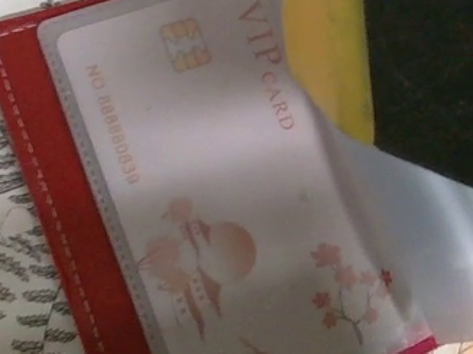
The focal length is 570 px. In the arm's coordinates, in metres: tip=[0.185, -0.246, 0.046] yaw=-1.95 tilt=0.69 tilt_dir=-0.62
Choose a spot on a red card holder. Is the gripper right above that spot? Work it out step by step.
Red card holder: pixel (54, 208)
Spot straight below the gripper: (198, 313)
Error right in the picture ~ -0.030 m
Error up in the picture ~ 0.022 m
Picture right, in the arm's axes = (cos(yaw), sin(yaw)) = (cos(-1.95), sin(-1.95)) = (-0.370, -0.929)
Picture up, in the arm's axes = (-sin(yaw), cos(yaw)) = (0.929, -0.370)
Move = error right * picture right + error up * picture up = -0.030 * (-0.370, -0.929) + 0.022 * (0.929, -0.370) = (0.032, 0.020) m
New position = tip + move = (0.185, -0.246) + (0.032, 0.020) = (0.217, -0.226) m
Distance to move = sqrt(0.032**2 + 0.020**2) = 0.038 m
Lined up (within 0.02 m)? 0.038 >= 0.02, so no
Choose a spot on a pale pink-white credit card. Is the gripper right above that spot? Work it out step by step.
Pale pink-white credit card: pixel (222, 195)
Spot straight below the gripper: (198, 313)
Error right in the picture ~ 0.005 m
Error up in the picture ~ 0.025 m
Picture right, in the arm's axes = (cos(yaw), sin(yaw)) = (cos(-1.95), sin(-1.95)) = (-0.370, -0.929)
Picture up, in the arm's axes = (-sin(yaw), cos(yaw)) = (0.929, -0.370)
Move = error right * picture right + error up * picture up = 0.005 * (-0.370, -0.929) + 0.025 * (0.929, -0.370) = (0.021, -0.014) m
New position = tip + move = (0.185, -0.246) + (0.021, -0.014) = (0.206, -0.260) m
Distance to move = sqrt(0.021**2 + (-0.014)**2) = 0.025 m
Lined up (within 0.02 m)? 0.025 >= 0.02, so no
